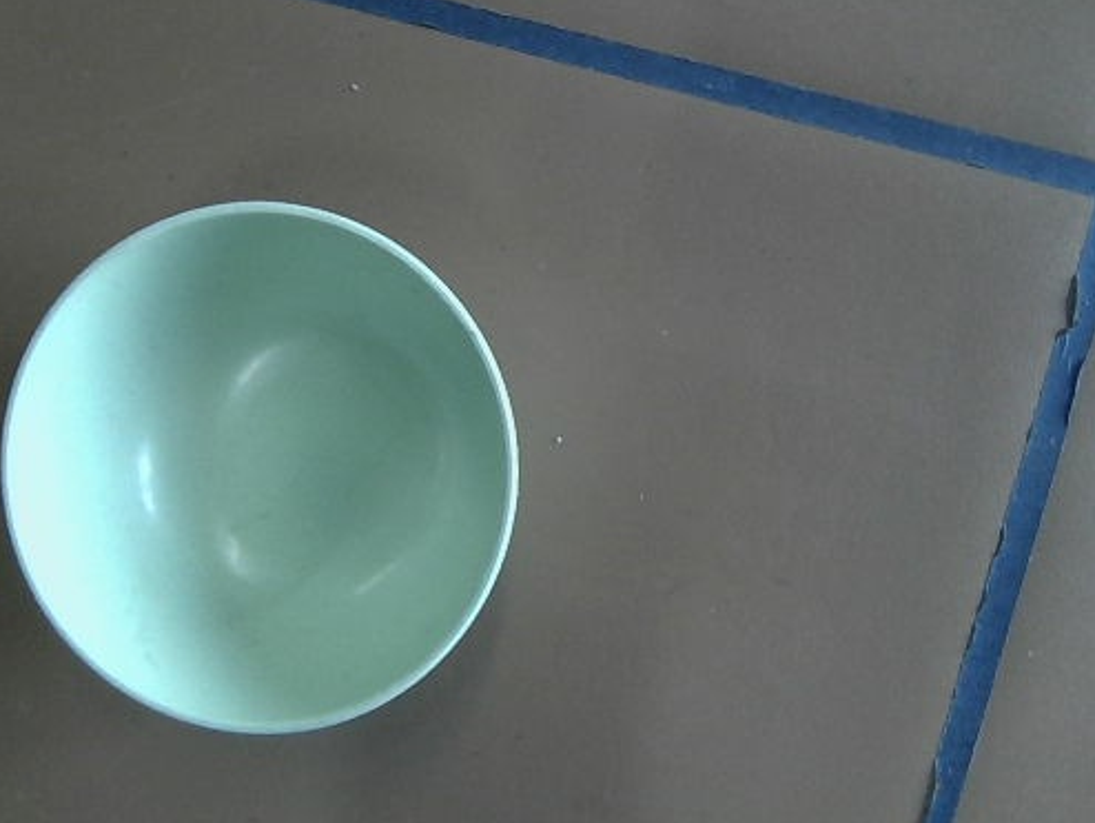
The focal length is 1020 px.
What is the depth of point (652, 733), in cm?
30.8
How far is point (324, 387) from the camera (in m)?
0.299
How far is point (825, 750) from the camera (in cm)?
30.4
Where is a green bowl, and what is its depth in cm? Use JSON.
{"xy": [260, 453], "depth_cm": 30.1}
